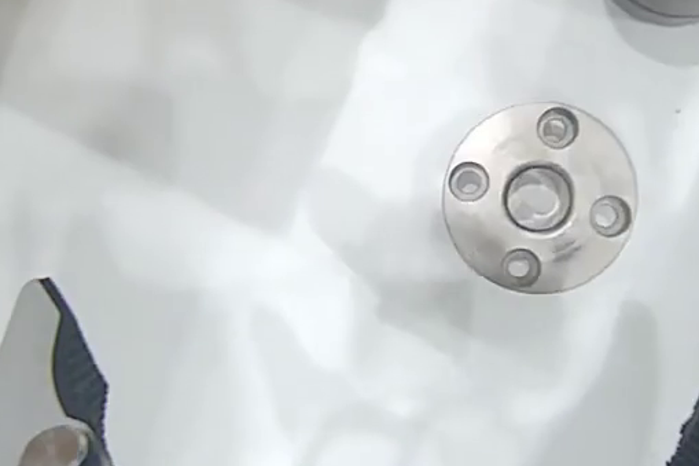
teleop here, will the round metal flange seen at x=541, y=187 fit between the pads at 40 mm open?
No
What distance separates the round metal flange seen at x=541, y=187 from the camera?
20.8 cm
